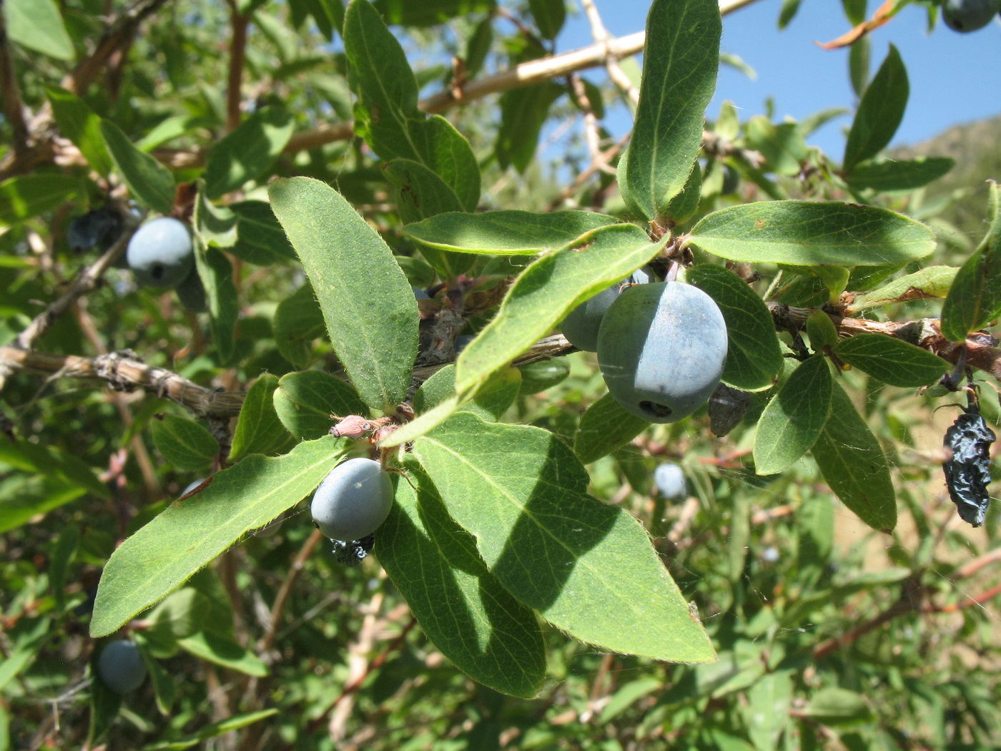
Query: How far into the scene is the spot at pixel (x=499, y=440), counting from the camera? I need it in millimetres.
Result: 70 millimeters
Query: how far away is the green leaf @ (x=560, y=538) from the spot at pixel (x=418, y=518)
I need it in millimetres.
Result: 15 millimeters
Query: Estimate the distance that separates the spot at pixel (x=499, y=440) and the spot at pixel (x=420, y=193). I need it in millimetres.
Result: 33 millimeters
Query: What distance separates the green leaf @ (x=560, y=538) from the camera? I need it in millimetres.
Result: 67 millimeters
Query: Compute the depth of the spot at pixel (x=420, y=193) in camera coordinates. I need it in millimetres.
Result: 90 millimeters
